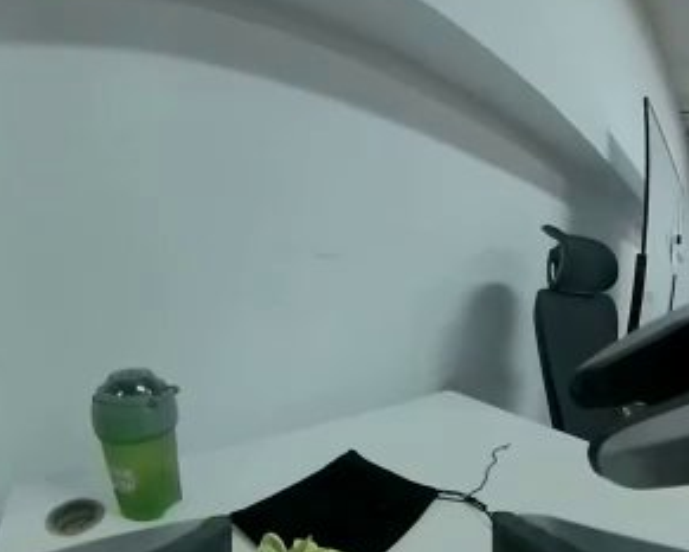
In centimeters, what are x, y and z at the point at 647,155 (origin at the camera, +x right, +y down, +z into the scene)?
(101.2, -45.7, 99.0)

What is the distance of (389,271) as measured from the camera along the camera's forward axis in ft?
2.391

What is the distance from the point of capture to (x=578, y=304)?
0.792 metres

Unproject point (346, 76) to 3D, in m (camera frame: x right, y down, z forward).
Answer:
(0.002, -0.373, 0.646)

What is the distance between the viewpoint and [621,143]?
1236 millimetres

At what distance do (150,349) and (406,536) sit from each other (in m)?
0.415

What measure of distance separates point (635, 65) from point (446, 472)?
2.313 m

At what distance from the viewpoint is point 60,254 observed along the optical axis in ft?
1.321

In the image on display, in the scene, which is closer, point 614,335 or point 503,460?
point 503,460

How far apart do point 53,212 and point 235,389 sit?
36.7 cm

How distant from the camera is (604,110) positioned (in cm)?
110.5

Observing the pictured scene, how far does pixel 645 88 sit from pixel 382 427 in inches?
96.81

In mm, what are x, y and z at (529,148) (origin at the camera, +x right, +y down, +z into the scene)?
(570, -420, 1045)

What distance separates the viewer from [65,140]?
400 mm

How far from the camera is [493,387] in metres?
1.002

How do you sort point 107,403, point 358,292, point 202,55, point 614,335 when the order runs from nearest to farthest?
point 107,403 → point 202,55 → point 358,292 → point 614,335

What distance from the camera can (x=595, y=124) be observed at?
40.58 inches

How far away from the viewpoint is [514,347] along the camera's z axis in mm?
1059

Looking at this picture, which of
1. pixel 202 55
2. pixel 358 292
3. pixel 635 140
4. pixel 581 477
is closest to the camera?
pixel 581 477

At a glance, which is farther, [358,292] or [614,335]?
[614,335]

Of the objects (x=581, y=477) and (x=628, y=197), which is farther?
(x=628, y=197)

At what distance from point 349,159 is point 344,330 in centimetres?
31.6

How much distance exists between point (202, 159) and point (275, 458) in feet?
1.445
